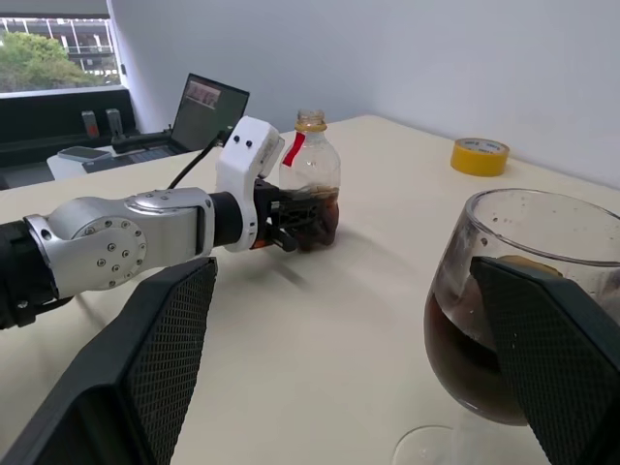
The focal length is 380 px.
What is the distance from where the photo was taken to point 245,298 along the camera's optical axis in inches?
13.85

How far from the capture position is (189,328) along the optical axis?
0.270ft

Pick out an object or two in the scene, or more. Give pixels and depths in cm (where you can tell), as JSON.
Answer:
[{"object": "little dark brown drink", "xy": [324, 216], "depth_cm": 40.9}, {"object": "wine glass", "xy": [459, 339]}]

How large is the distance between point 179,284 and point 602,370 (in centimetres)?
7.6

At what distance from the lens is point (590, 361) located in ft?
0.207

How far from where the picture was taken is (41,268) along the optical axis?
23.9 centimetres

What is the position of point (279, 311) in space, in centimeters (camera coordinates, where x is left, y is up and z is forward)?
(2.3, -6.9, 34.2)

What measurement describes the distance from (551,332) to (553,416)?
0.64 inches

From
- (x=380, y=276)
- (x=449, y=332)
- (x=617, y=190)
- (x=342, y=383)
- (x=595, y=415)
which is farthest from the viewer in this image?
(x=617, y=190)

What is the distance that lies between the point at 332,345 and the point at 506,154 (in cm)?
49.2

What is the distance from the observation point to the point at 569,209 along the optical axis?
16.3 cm

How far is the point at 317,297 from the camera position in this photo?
360 mm

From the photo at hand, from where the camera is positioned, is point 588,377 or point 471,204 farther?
point 471,204

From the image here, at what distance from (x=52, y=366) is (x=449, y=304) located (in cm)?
29.1

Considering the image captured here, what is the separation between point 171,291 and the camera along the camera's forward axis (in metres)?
0.075

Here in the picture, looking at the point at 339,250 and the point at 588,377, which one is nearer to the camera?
the point at 588,377

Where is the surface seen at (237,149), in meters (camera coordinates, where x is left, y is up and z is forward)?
(0.058, 0.072, 0.323)

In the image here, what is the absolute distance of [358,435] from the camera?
0.816ft
